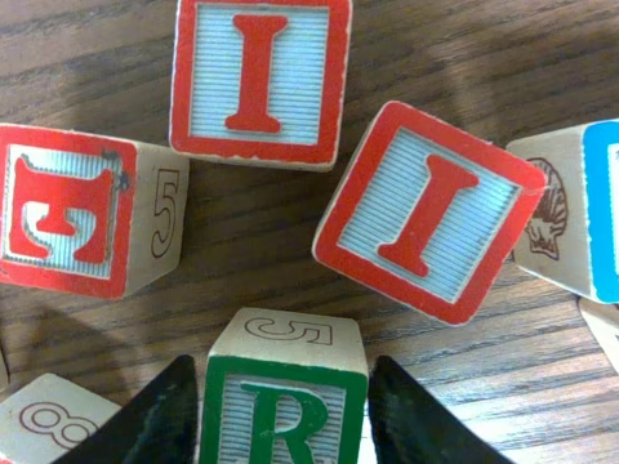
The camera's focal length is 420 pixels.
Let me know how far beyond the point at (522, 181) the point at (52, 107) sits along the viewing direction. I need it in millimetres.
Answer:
32mm.
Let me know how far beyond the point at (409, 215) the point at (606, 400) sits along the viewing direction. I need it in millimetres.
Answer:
33mm.
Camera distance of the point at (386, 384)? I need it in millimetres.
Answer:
82mm.
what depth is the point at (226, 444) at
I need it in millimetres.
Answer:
77mm.
